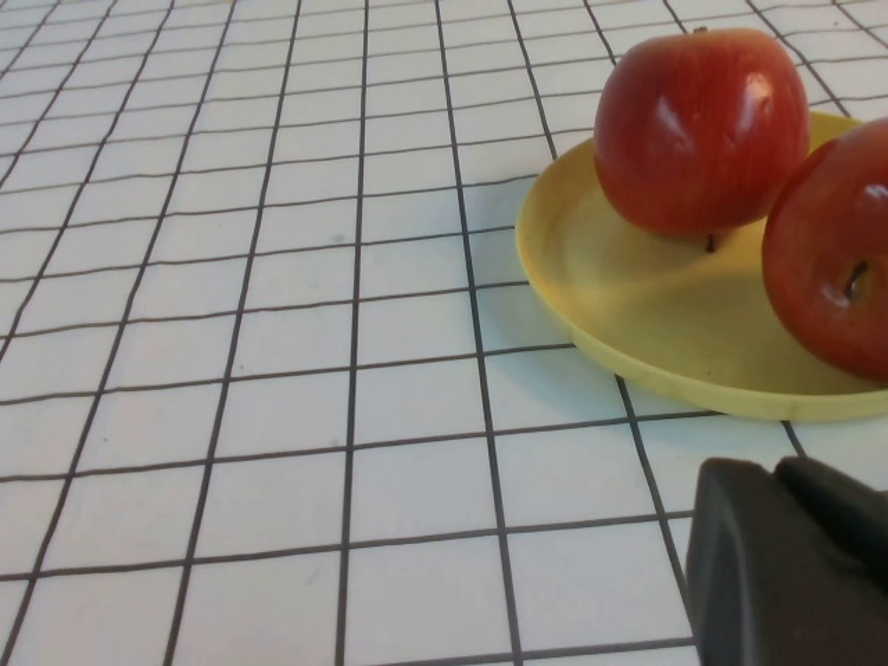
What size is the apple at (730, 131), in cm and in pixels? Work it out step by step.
True size ≈ 7.7 cm
Opposite edges: (594, 131), (808, 131)
Size in pixels = 808 − 594 = 214 px
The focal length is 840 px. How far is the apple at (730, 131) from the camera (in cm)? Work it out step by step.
Depth = focal length × true size ÷ size in pixels = 840 × 7.7 ÷ 214 = 30.2 cm
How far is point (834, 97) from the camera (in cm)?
41.9
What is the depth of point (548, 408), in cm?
29.0
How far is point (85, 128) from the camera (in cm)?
49.0
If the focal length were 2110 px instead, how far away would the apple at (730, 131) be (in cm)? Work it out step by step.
Depth = focal length × true size ÷ size in pixels = 2110 × 7.7 ÷ 214 = 75.9 cm
